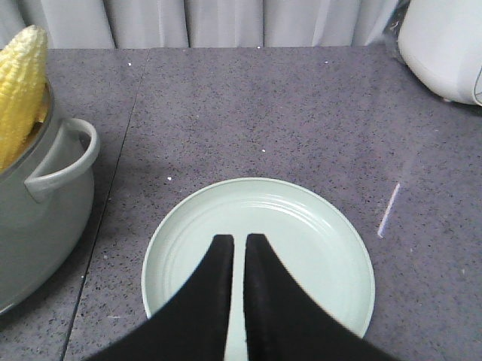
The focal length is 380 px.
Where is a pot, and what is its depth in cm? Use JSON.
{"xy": [47, 186], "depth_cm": 27.0}
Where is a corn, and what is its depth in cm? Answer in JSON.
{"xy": [24, 56], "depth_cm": 25.4}
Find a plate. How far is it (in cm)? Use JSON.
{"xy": [318, 246], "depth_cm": 35.8}
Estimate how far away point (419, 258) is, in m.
0.363
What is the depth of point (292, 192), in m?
0.385
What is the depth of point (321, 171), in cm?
44.2
